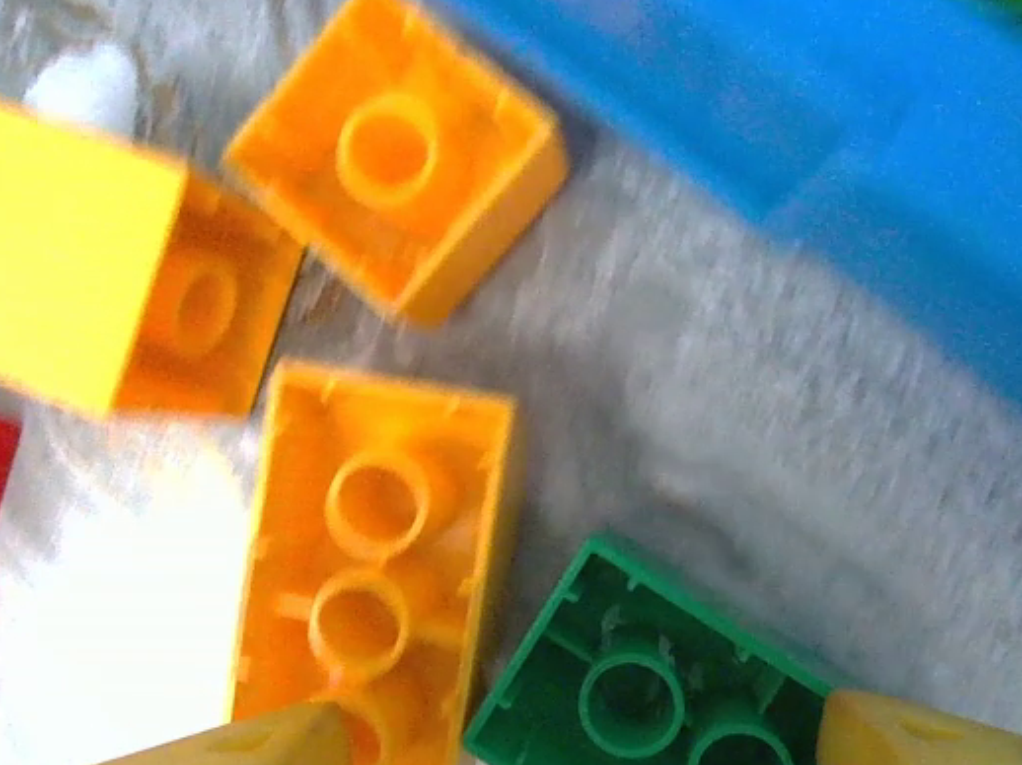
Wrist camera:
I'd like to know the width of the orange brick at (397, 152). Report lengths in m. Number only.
0.035
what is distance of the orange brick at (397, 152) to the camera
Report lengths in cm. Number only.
10.3
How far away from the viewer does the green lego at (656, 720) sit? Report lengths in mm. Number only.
104
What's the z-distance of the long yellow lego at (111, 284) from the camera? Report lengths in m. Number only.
0.091
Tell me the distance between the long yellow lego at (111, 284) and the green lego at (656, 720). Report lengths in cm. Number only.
8.8
